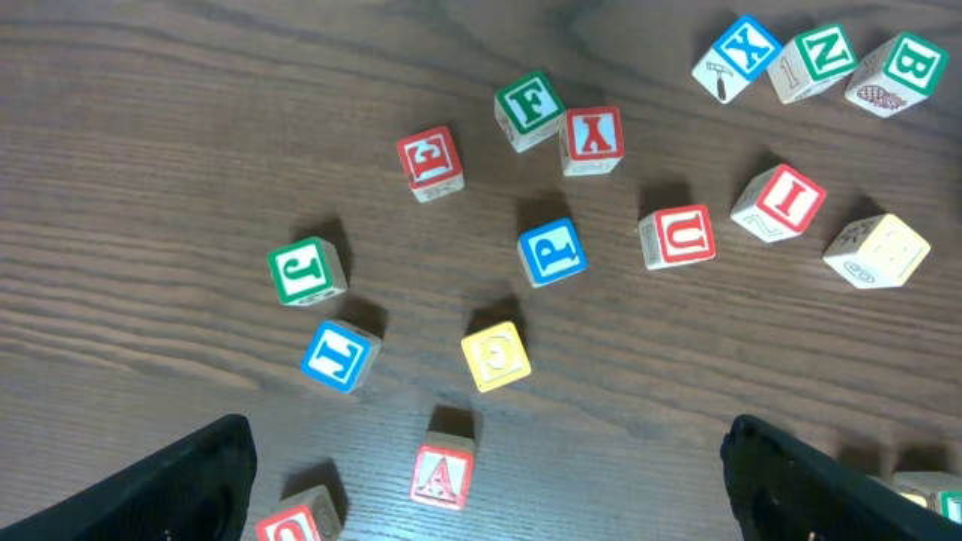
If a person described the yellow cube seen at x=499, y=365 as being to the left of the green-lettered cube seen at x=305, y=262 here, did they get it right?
no
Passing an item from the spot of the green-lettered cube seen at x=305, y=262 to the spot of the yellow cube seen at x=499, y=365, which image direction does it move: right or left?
right
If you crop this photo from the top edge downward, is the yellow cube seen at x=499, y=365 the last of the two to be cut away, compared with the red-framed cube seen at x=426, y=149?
yes
